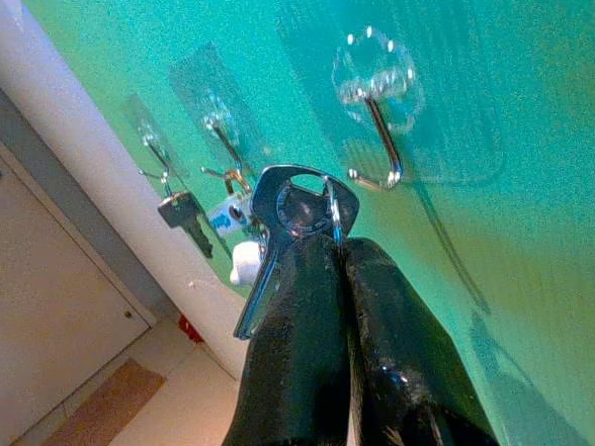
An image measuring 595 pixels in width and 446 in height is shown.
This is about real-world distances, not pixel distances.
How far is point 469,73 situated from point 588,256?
0.049 m

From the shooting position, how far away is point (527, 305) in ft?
0.368

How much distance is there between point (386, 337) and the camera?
6.5 cm

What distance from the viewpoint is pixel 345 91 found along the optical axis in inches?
4.31

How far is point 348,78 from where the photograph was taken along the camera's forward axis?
0.349 feet

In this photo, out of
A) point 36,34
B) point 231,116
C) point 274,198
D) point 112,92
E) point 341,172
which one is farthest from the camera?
point 36,34

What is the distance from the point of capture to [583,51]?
0.065 metres

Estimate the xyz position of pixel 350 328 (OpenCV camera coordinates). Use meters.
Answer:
(0.010, 0.020, 0.076)

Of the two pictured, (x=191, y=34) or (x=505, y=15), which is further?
(x=191, y=34)

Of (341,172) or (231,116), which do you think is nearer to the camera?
(341,172)

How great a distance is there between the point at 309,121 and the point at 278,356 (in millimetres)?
87

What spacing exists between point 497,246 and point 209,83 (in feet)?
0.398

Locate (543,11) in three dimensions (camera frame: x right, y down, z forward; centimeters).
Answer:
(4.1, -3.5, 6.6)

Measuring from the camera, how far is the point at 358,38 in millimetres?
97

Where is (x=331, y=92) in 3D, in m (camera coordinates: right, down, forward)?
(0.010, -0.037, 0.115)

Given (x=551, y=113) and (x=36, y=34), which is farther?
(x=36, y=34)

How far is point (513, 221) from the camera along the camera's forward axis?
97mm

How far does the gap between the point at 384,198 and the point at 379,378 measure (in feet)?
0.248

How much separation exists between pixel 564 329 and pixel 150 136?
0.239m

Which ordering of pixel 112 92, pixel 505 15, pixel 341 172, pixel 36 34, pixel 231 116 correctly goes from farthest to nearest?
pixel 36 34 → pixel 112 92 → pixel 231 116 → pixel 341 172 → pixel 505 15

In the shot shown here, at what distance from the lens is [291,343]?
0.209ft

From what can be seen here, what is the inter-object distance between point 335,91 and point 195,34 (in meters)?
0.067

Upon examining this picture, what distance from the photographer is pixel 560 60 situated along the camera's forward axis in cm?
6.8
